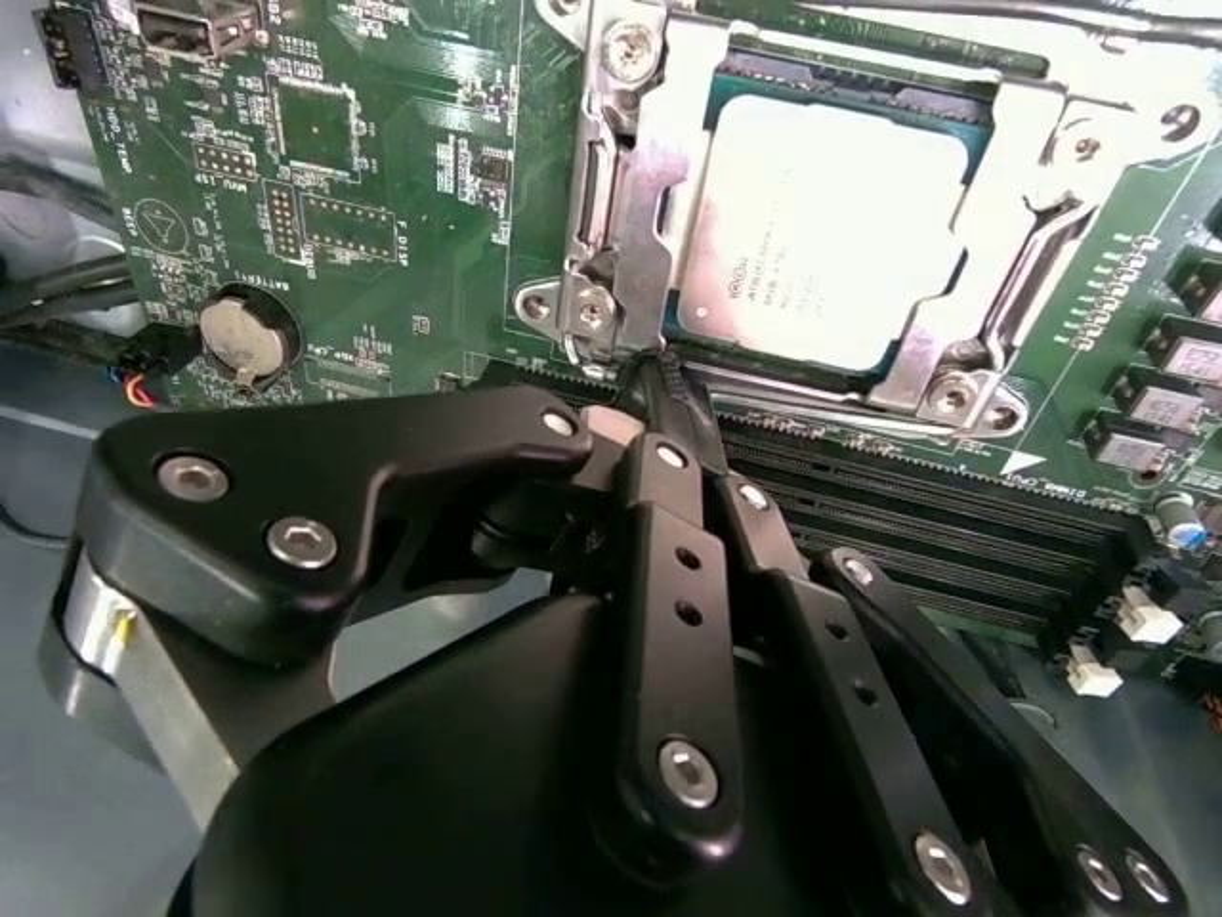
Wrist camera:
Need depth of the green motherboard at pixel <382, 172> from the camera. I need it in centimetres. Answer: 14.5
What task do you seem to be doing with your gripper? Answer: Working on a processor socket's latch
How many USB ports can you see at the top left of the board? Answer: Just one.
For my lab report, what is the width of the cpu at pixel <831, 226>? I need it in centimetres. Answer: 4.4
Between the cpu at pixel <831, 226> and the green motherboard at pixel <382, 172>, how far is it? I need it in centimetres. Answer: 8.4
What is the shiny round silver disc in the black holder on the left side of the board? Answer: It is a coin cell battery.
